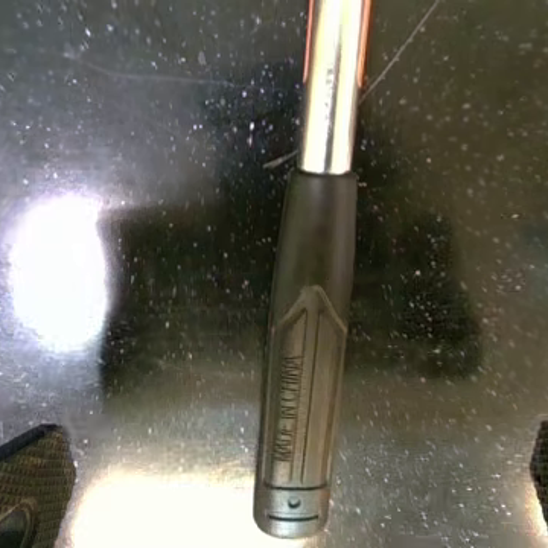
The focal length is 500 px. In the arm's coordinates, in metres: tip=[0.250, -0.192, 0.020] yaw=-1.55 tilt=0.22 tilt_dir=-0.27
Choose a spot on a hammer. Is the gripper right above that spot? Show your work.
Hammer: pixel (309, 343)
Going straight down, the gripper lands at: (304, 429)
Offset right in the image ≈ 0.000 m
Offset up in the image ≈ 0.018 m
Image right, in the arm's axes = (cos(yaw), sin(yaw)) = (cos(-1.55), sin(-1.55)) = (0.021, -1.000)
Image up, in the arm's axes = (-sin(yaw), cos(yaw)) = (1.000, 0.021)
Move = offset right · image right + offset up · image up = 0.000 · (0.021, -1.000) + 0.018 · (1.000, 0.021) = (0.018, 0.000) m
Goal = tip + move = (0.250, -0.192) + (0.018, 0.000) = (0.268, -0.192) m
Distance to move = √(0.018² + 0.000²) = 0.018 m
Lined up (within 0.02 m)? 0.018 < 0.02, so yes
